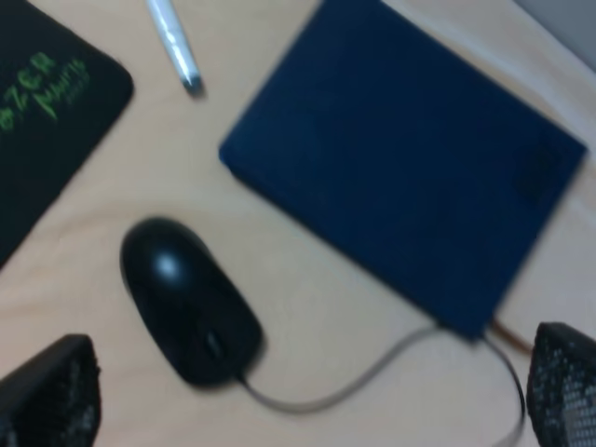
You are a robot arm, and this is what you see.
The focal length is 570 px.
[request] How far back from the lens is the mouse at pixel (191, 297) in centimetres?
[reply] 33.7 centimetres
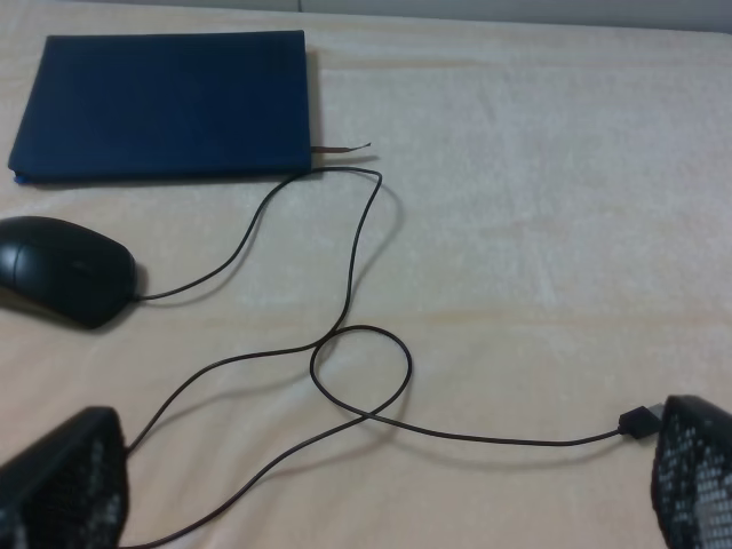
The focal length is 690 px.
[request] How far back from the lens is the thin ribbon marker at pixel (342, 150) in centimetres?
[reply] 52.0 centimetres
